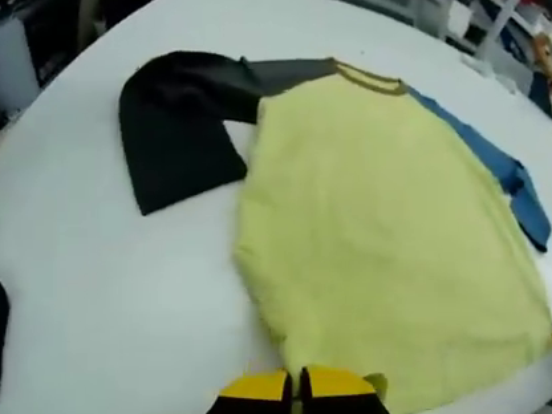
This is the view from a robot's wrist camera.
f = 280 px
**Question:** What depth would a depth sensor at the camera report for the spot at pixel (340, 328)?
**Answer:** 16 centimetres.

**Question:** What depth would a depth sensor at the camera report for the spot at pixel (116, 61)?
**Answer:** 31 centimetres.

**Question:** What depth would a depth sensor at the camera report for the spot at pixel (147, 35)?
**Answer:** 38 centimetres.

